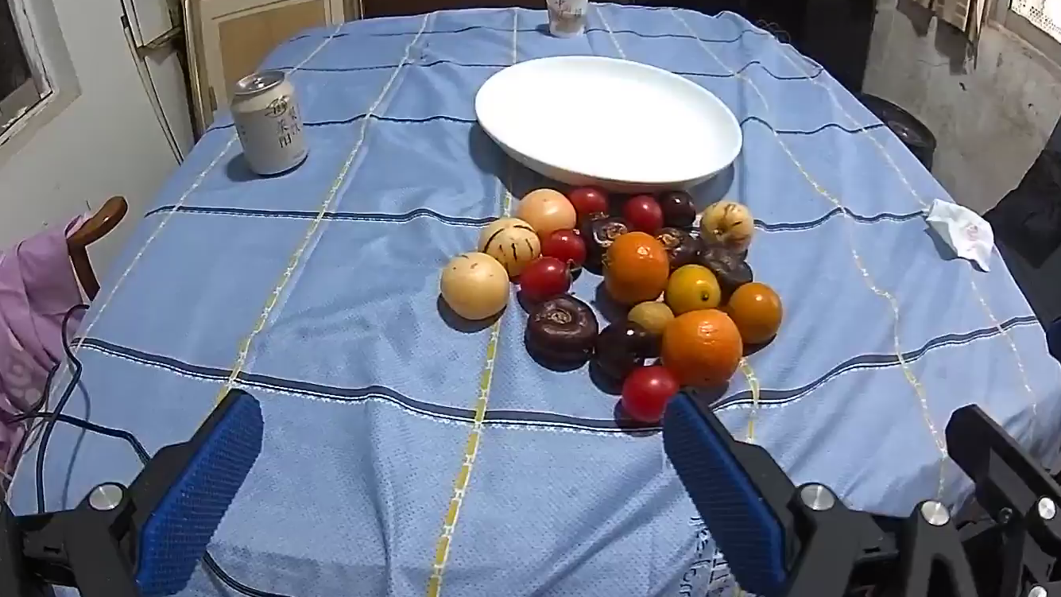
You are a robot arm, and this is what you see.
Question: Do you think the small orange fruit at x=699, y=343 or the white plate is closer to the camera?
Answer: The small orange fruit.

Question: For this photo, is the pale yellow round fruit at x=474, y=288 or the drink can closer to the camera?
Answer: The pale yellow round fruit.

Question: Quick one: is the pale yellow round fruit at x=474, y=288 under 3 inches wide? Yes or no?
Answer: Yes.

